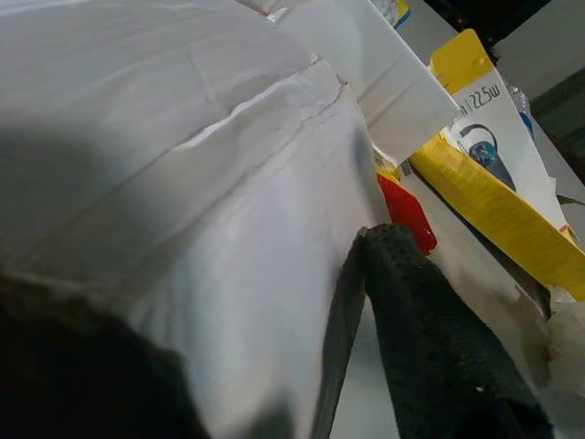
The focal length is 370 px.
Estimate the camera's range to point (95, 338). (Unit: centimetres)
It's 6.5 cm away.
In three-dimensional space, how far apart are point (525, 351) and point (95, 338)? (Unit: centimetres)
Straight line: 22.6 cm.
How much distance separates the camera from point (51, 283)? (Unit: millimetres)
Depth: 65 mm.
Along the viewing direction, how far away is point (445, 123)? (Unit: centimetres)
19.0 cm or so.
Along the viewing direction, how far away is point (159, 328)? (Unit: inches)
Approximately 2.8 in.
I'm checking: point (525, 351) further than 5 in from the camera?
Yes.
